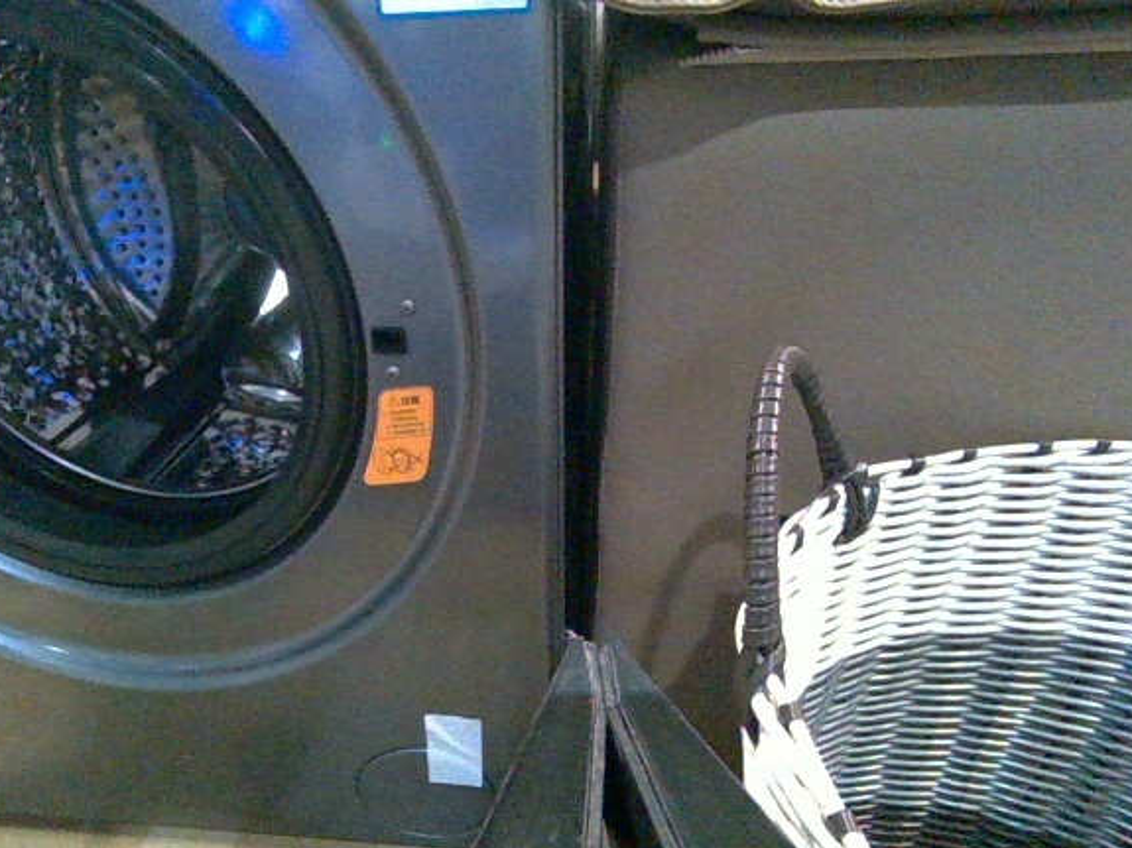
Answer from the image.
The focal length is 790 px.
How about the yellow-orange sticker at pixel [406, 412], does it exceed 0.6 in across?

Yes.

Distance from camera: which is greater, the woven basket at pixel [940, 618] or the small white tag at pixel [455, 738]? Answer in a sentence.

The small white tag sits farther back.

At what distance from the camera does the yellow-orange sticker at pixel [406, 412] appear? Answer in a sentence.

I'd estimate 17.6 in.

